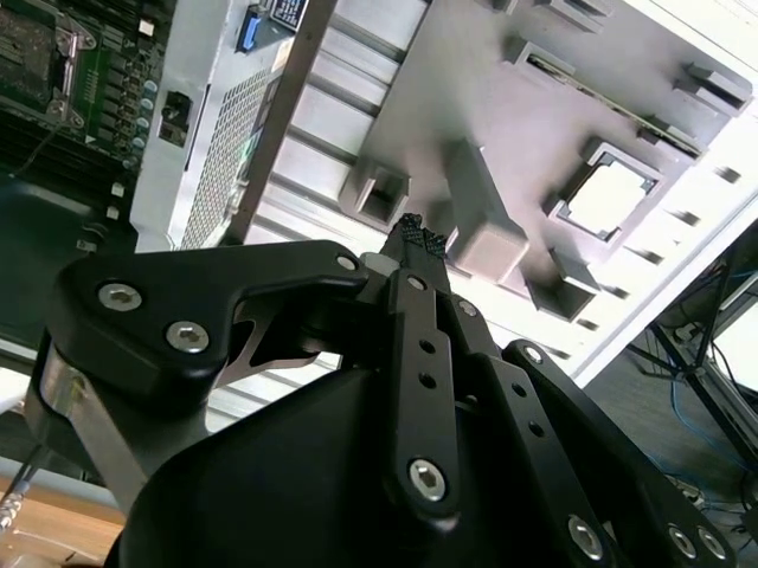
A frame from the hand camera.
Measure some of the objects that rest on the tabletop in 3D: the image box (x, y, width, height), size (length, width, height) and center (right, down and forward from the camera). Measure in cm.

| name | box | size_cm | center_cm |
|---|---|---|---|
| gray plastic block | [505, 37, 71, 47] | [3.9, 1.6, 2.5] | [10.0, -14.1, 29.4] |
| gray plastic block | [676, 64, 76, 53] | [3.8, 1.8, 2.6] | [21.4, -12.5, 29.9] |
| gray plastic block | [582, 137, 80, 45] | [5.8, 1.6, 1.6] | [17.3, -9.0, 33.1] |
| gray plastic block | [527, 250, 76, 73] | [4.5, 3.9, 4.5] | [14.5, -0.1, 37.6] |

